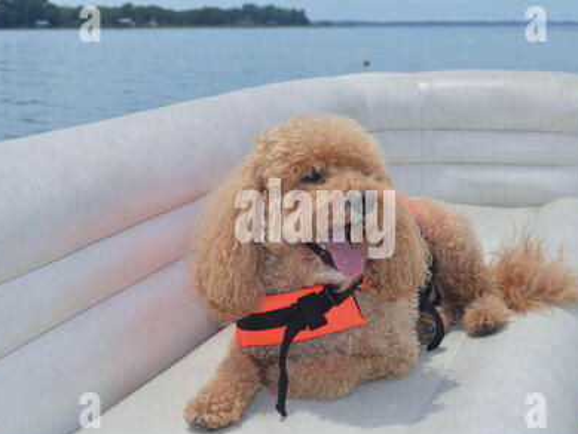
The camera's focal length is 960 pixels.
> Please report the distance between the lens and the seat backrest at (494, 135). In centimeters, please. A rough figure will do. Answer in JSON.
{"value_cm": 201}
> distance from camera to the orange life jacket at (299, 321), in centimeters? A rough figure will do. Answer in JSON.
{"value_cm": 114}
